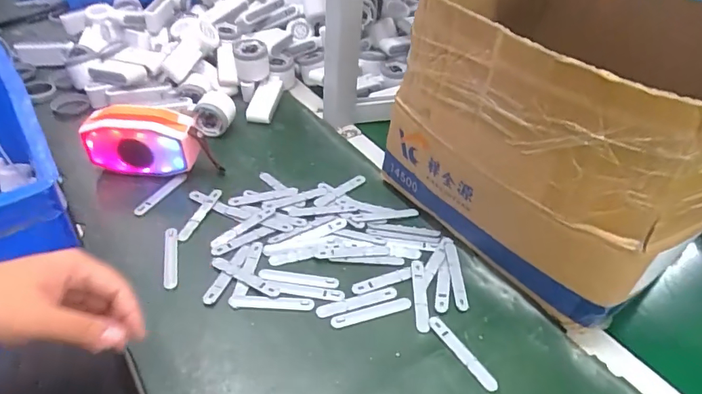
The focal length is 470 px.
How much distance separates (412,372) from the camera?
480 millimetres

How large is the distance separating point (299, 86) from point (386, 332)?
541 millimetres

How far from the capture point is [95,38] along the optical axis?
36.21 inches

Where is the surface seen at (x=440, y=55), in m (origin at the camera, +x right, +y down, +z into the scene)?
(0.094, -0.149, 0.493)

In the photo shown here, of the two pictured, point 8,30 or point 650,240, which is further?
point 8,30

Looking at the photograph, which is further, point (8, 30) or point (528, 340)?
point (8, 30)

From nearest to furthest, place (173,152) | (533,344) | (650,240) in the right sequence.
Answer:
(650,240) < (533,344) < (173,152)

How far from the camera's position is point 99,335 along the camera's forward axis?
0.373 metres

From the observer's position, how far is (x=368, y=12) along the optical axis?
0.865m

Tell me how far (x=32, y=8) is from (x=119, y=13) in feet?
1.124

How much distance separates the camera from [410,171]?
0.612 meters

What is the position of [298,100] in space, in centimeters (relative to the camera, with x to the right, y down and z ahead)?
(-9.4, -17.3, 84.2)

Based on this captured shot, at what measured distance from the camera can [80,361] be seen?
0.509 meters

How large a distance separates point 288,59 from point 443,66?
450 millimetres

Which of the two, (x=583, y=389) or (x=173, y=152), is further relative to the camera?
(x=173, y=152)

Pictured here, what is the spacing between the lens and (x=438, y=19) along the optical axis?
0.479 metres

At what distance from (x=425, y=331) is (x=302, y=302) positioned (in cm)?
14.0

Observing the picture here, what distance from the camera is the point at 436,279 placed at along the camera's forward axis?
56.4cm

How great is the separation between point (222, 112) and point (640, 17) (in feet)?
2.015

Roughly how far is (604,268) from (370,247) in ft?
0.855

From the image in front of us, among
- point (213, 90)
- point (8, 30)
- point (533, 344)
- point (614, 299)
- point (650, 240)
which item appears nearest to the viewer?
point (650, 240)

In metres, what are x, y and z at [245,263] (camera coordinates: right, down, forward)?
(-0.126, 0.080, 0.559)

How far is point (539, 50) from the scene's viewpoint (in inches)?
15.16
